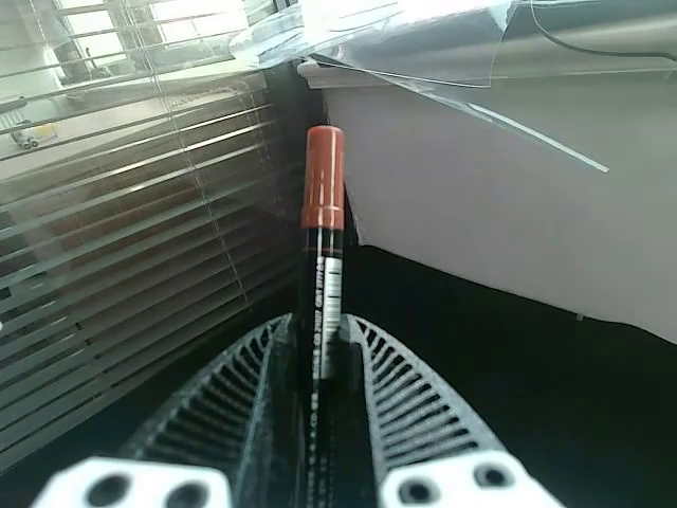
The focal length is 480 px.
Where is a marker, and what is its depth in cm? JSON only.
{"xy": [323, 219], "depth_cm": 13.4}
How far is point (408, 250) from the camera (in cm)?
69.8
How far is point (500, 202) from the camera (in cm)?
51.4
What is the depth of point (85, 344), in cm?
54.4
